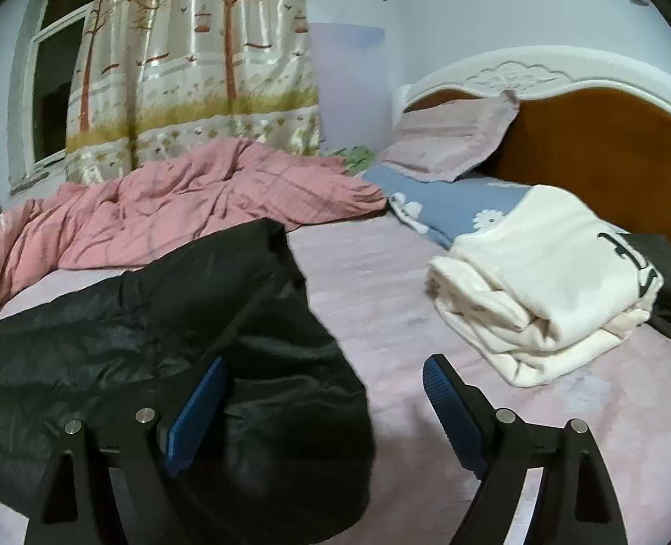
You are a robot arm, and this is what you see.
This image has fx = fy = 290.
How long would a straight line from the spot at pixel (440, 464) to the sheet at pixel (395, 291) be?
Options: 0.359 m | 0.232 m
0.232 m

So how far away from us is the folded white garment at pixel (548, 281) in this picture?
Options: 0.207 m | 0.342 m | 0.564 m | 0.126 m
0.207 m

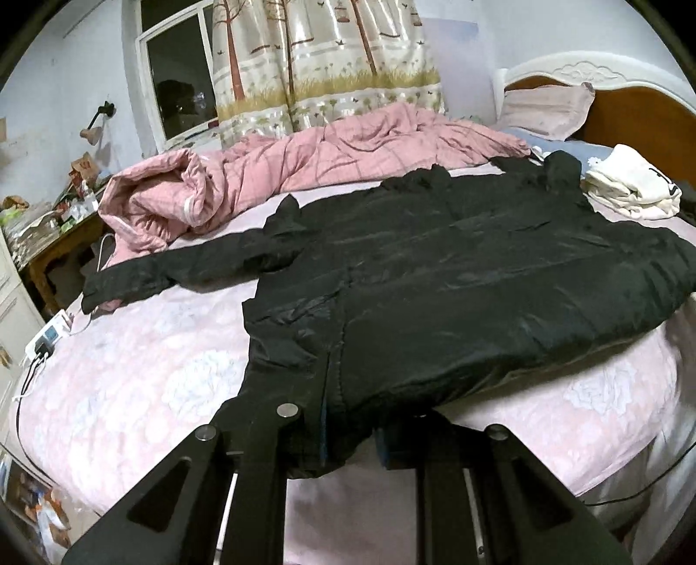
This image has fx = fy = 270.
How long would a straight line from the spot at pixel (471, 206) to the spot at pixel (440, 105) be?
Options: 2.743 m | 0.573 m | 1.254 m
1.254 m

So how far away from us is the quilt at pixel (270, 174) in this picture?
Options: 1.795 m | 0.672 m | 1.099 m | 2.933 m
0.672 m

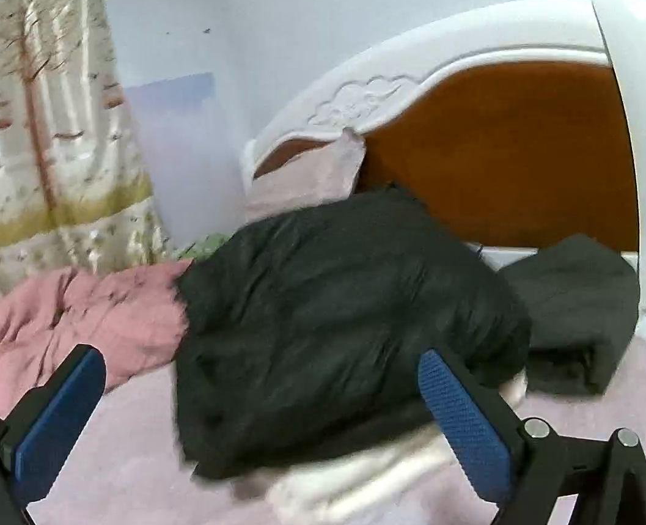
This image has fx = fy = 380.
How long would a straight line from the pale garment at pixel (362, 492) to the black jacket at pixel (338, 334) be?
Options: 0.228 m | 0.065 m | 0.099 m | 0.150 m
0.150 m

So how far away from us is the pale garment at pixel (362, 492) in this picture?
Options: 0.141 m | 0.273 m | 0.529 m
0.273 m

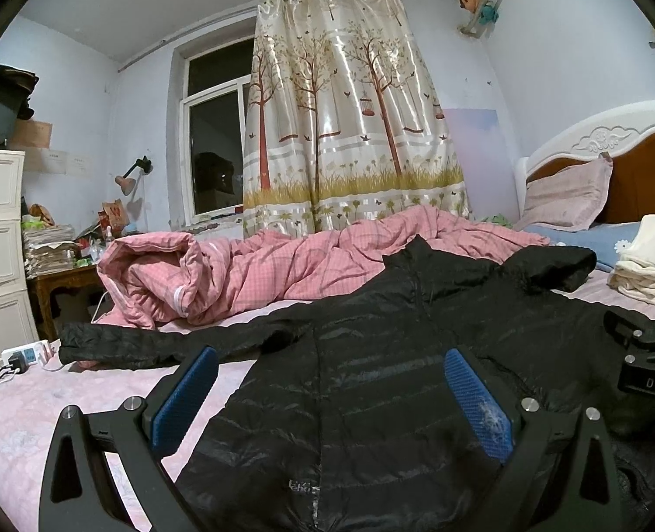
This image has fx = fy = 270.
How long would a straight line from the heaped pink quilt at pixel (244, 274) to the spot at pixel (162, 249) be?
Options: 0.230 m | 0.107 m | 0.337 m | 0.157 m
0.230 m

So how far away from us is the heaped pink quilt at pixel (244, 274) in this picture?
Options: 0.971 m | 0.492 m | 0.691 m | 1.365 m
0.691 m

